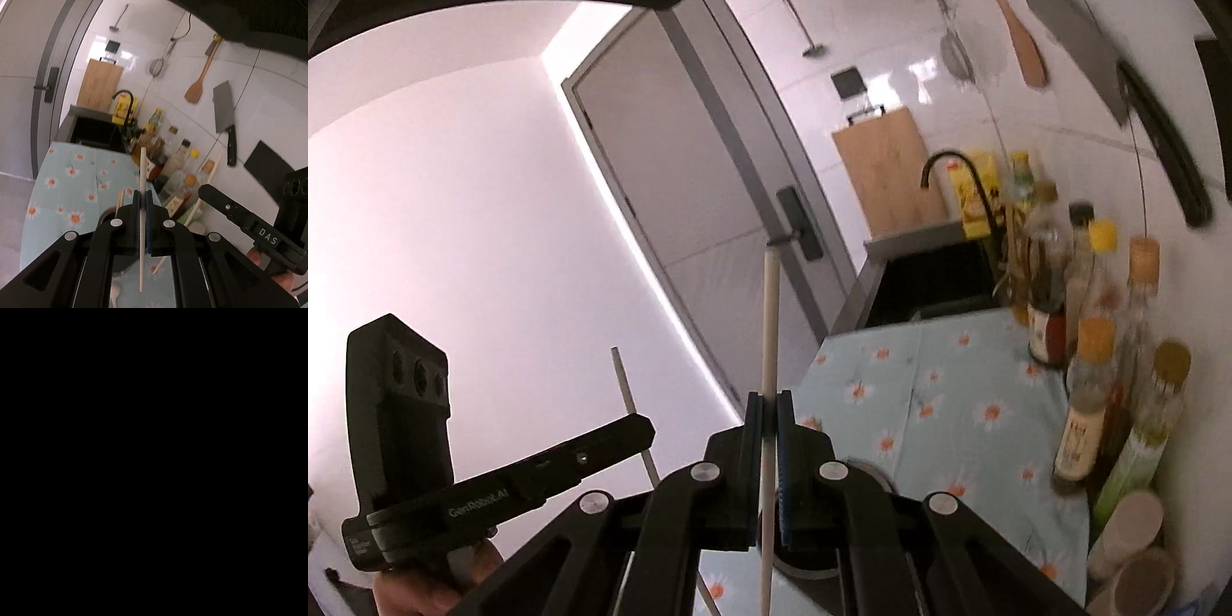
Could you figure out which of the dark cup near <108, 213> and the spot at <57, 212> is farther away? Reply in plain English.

The spot at <57, 212> is further away.

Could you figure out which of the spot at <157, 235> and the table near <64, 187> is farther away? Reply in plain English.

The table near <64, 187> is further away.

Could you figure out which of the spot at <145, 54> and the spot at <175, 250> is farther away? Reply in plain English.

The spot at <145, 54> is further away.

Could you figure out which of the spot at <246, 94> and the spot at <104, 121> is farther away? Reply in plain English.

The spot at <104, 121> is further away.

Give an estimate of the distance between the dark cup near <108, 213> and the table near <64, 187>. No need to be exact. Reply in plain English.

It comes to 27cm.

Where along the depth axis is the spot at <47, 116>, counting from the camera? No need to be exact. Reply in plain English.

Roughly 92cm from the viewpoint.

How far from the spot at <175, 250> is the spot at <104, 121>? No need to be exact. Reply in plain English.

Roughly 107cm in a straight line.

